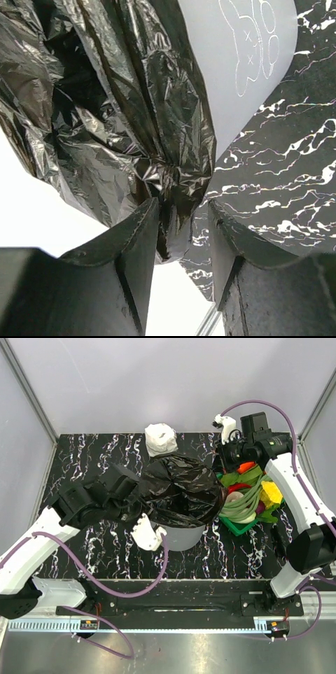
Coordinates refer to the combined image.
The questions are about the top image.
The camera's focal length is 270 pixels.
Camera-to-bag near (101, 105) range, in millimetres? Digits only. 186
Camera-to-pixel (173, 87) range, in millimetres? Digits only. 131
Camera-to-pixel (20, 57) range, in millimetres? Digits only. 224
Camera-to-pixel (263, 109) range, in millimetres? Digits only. 398
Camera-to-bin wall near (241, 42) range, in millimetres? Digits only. 200
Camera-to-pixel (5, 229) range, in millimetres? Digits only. 600
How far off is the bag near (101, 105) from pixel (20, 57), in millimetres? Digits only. 95
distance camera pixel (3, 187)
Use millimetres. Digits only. 623
